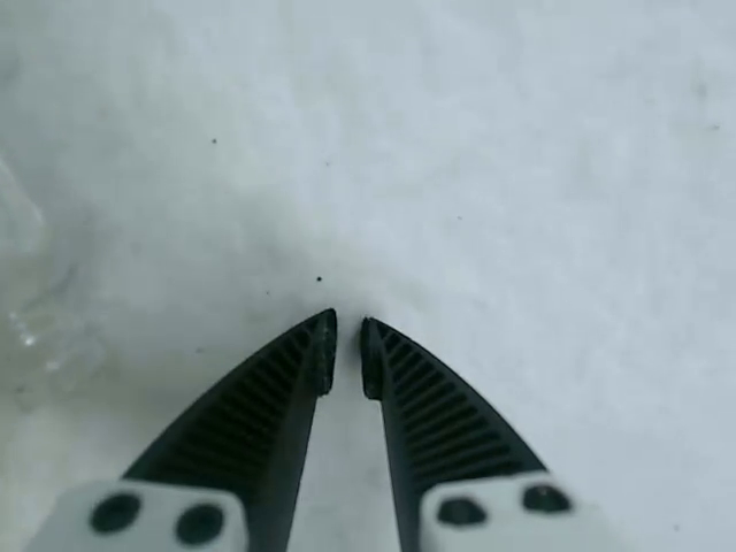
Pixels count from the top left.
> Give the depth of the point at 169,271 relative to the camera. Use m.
0.136 m
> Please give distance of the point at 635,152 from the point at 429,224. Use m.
0.056 m
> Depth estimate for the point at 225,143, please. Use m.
0.130 m
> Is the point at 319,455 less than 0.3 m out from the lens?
yes
